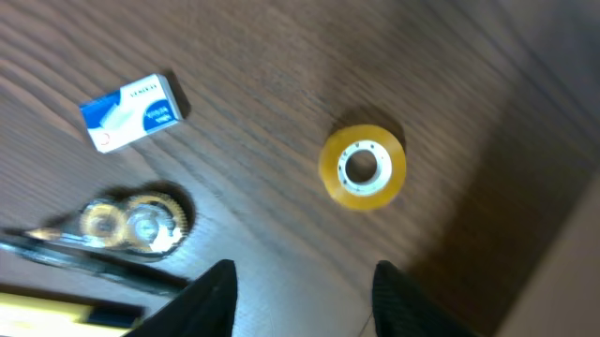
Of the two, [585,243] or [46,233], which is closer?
[46,233]

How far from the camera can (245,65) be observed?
199 millimetres

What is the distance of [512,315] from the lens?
0.238m

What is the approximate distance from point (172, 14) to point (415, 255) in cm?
23.5

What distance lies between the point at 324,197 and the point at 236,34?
0.124 m

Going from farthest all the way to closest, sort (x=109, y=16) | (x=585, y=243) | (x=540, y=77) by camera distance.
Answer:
(x=585, y=243), (x=540, y=77), (x=109, y=16)

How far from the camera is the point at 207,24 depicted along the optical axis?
0.194 metres

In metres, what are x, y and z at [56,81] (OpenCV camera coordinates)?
(-0.156, -0.055, 0.192)

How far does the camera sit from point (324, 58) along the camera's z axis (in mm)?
201

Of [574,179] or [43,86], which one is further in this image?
[574,179]

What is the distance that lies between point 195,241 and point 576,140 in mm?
285

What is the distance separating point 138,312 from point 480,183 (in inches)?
10.41

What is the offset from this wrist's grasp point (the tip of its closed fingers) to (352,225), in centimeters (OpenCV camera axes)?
(3.8, 0.7, 12.3)

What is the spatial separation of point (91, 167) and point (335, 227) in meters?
0.170

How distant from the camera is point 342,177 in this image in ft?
0.640

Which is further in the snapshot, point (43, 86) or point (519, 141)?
point (519, 141)

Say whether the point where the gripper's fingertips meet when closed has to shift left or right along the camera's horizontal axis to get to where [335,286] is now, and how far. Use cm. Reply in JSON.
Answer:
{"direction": "right", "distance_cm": 2.6}

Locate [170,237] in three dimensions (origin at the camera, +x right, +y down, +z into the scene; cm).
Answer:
(-8.7, 4.5, 19.9)

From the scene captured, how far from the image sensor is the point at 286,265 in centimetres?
21.9

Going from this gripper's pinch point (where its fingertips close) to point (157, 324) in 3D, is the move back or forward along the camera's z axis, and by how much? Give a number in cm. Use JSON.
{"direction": "back", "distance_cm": 3.7}

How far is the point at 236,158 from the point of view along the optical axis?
0.677 feet

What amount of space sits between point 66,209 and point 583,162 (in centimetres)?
37.1

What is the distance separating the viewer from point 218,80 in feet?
0.652

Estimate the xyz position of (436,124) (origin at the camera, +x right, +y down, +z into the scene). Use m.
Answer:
(0.094, -0.031, 0.213)

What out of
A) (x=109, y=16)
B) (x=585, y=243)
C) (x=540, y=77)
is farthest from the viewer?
(x=585, y=243)

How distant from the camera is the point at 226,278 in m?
0.085

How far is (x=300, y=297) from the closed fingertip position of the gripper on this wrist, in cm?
14.2
